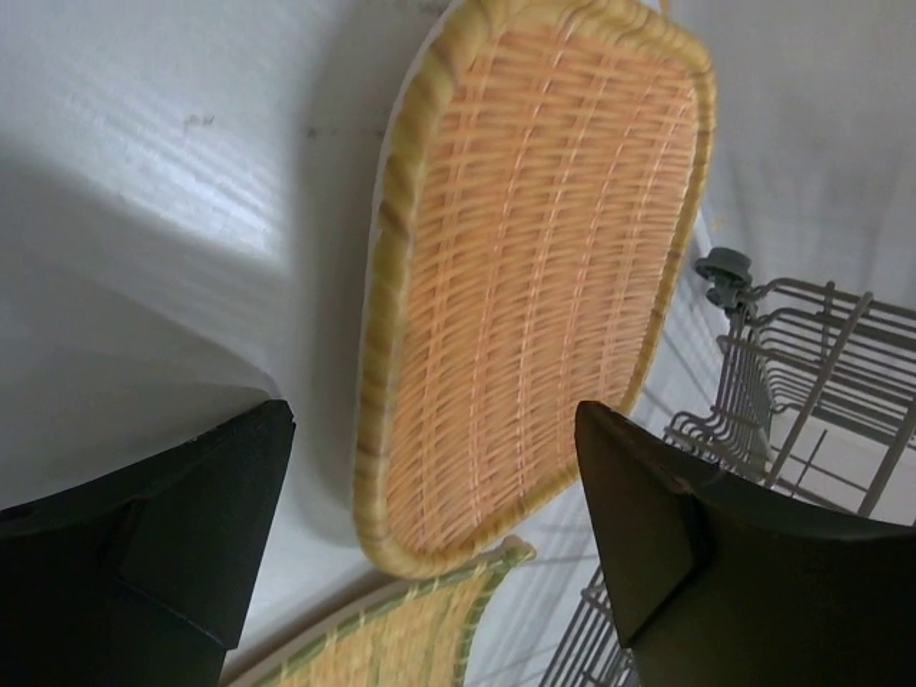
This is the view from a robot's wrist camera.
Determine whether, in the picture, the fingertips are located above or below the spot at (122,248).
below
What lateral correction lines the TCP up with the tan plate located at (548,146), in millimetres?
right by 35 millimetres
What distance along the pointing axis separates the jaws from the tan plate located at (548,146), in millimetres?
87 millimetres
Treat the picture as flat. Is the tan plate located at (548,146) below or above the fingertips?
above
